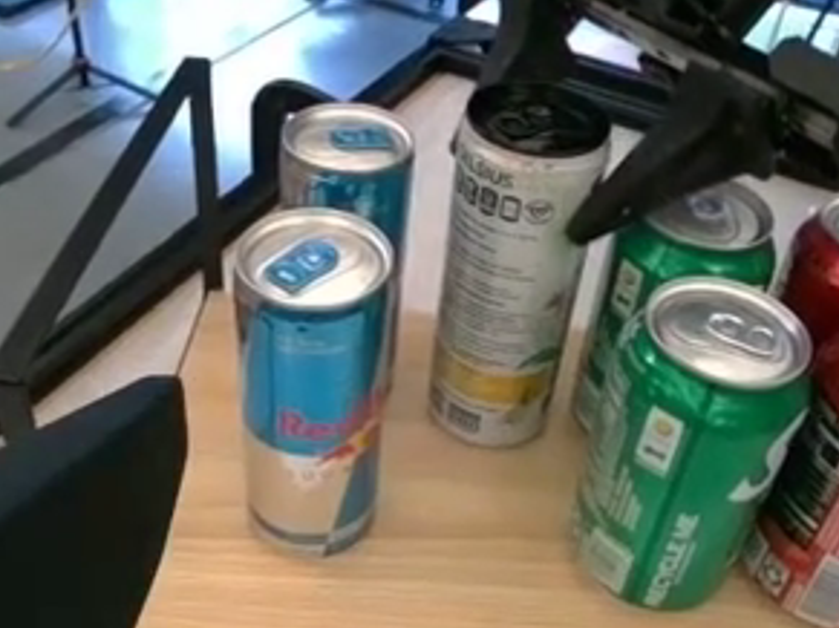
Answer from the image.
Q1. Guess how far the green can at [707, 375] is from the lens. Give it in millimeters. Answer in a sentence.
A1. From the lens, the green can at [707, 375] is about 291 millimeters away.

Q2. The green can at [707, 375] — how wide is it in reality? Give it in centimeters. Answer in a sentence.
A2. Side to side, the width of the green can at [707, 375] is about 6.0 centimeters.

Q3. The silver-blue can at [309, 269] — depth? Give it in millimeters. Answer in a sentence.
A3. The silver-blue can at [309, 269] sits 299 millimeters from the camera.

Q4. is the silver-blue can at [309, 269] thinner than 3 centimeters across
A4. no

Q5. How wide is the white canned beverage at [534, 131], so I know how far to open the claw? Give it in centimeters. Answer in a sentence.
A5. The estimated width of the white canned beverage at [534, 131] is 5.1 centimeters.

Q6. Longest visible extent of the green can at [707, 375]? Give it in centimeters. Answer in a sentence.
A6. At its longest, the green can at [707, 375] measures roughly 12.5 centimeters.

